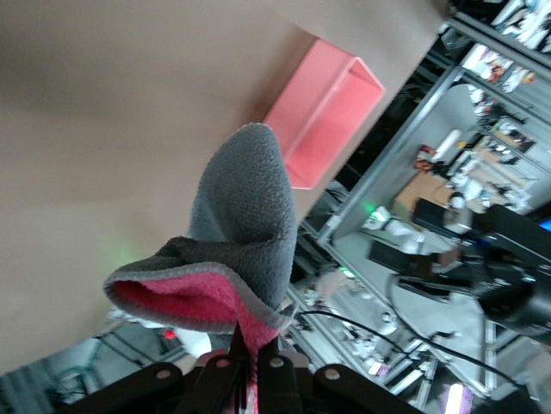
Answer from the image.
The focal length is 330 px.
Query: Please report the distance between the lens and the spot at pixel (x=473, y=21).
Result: 99 cm
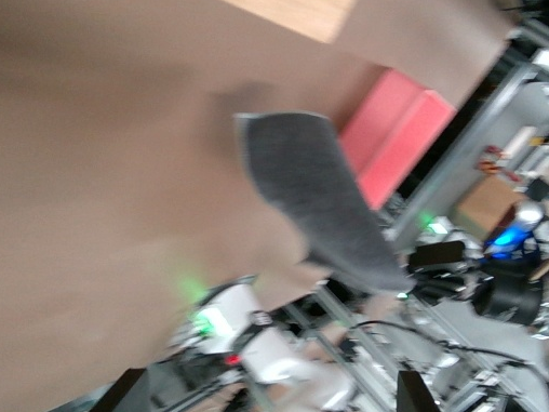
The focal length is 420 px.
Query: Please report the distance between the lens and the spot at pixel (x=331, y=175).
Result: 53 cm
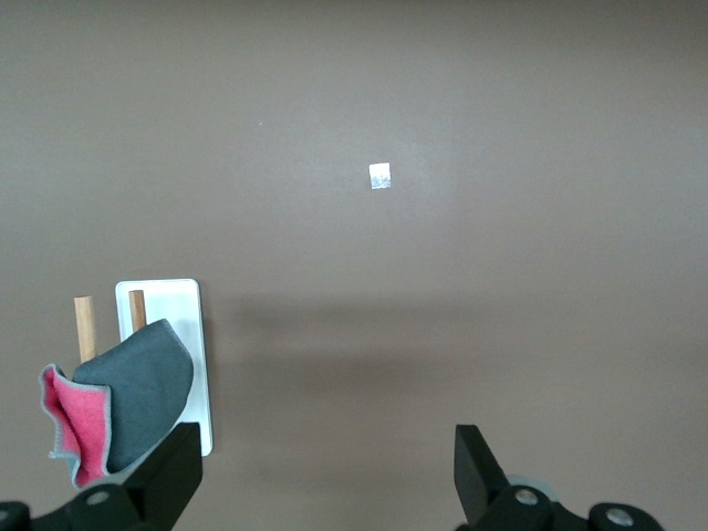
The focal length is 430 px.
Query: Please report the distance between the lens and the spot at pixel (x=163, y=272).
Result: 55 cm
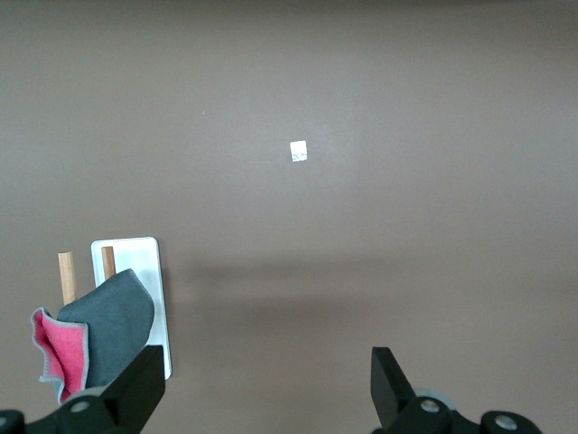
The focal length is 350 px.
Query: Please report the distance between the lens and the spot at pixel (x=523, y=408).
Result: 59 cm
